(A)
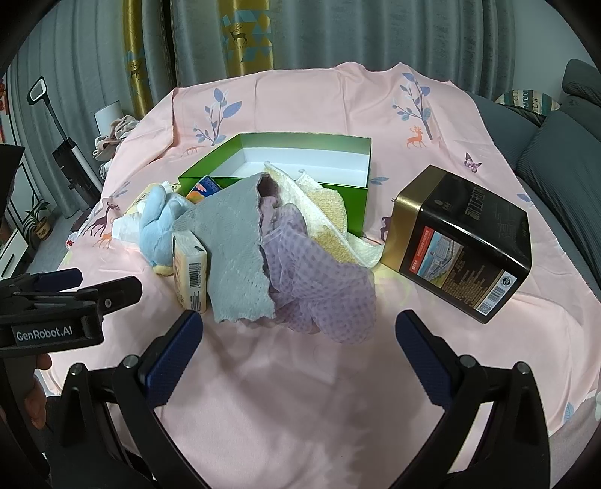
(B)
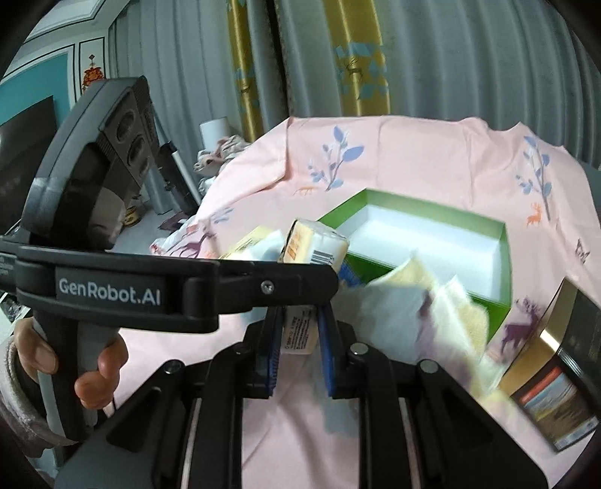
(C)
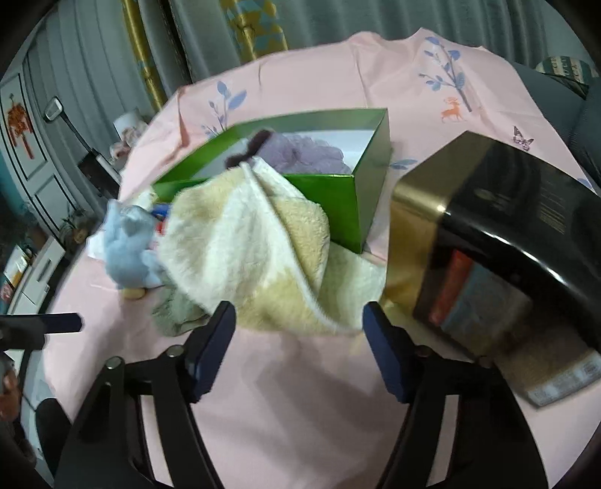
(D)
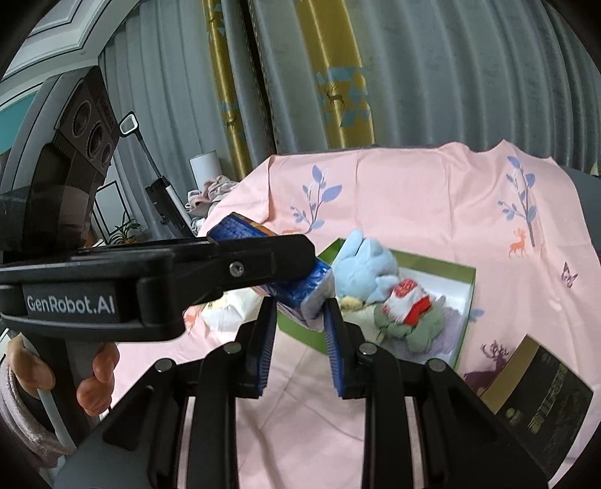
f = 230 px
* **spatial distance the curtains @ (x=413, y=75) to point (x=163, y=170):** 1.725 m
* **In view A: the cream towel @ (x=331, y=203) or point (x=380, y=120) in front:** The cream towel @ (x=331, y=203)
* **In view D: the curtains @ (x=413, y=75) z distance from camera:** 0.661 m
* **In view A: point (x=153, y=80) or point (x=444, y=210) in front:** Point (x=444, y=210)
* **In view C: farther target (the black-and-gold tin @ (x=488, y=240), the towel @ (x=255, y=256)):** The towel
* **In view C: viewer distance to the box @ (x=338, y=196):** 0.149 m
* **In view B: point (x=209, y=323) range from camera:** 0.052 m
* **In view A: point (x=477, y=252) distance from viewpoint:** 0.152 m
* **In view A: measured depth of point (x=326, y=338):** 0.195 m
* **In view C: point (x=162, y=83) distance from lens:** 0.743 m
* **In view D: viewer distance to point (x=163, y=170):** 1.479 m
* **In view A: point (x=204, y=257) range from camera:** 0.195 m
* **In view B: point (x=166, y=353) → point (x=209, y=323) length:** 0.268 m
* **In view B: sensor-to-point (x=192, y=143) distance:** 1.377 m
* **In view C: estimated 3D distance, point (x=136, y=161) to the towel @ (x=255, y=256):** 0.704 m
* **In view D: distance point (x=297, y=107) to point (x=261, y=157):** 0.310 m
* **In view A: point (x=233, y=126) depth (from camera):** 0.574 m
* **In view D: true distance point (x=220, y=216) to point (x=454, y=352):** 0.711 m
